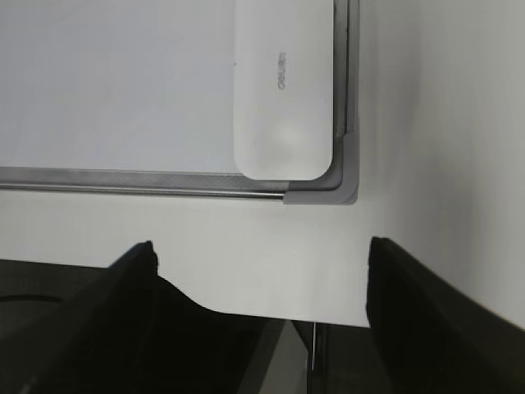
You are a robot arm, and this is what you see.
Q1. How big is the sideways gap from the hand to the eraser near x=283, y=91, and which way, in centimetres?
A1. 1.9 centimetres to the right

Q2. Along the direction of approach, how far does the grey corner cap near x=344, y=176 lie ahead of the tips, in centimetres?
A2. about 15.4 centimetres

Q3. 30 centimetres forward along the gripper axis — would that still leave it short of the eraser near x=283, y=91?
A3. no

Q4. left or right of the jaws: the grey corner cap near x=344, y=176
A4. right

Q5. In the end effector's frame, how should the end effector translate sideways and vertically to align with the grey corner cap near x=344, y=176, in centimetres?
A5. 6.1 centimetres to the right and 3.8 centimetres down

